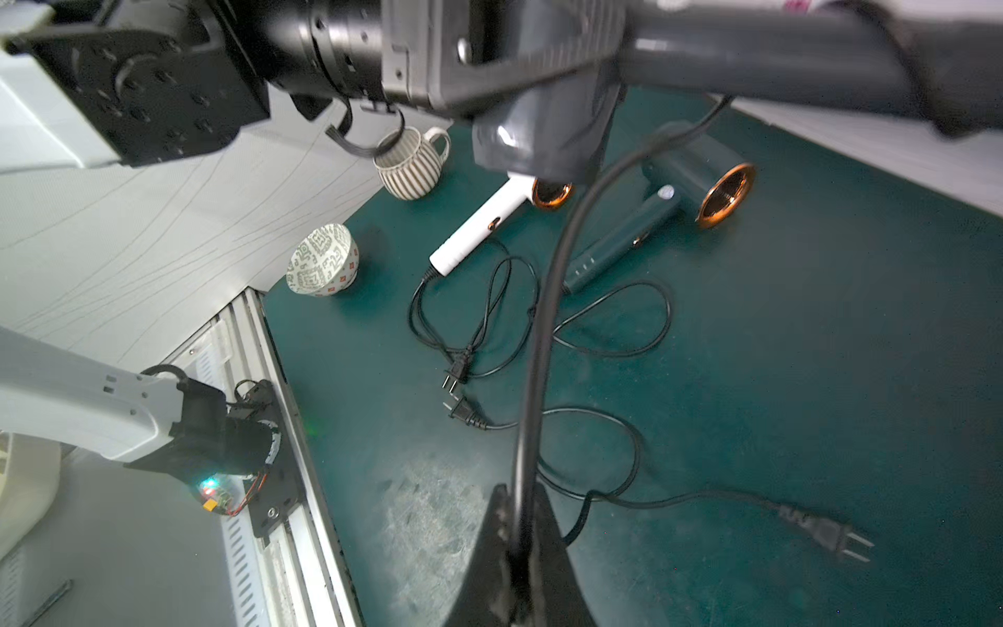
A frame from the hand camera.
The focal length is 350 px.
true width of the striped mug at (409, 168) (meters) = 0.088
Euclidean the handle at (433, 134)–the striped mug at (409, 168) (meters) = 0.071
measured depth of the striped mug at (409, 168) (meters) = 0.567
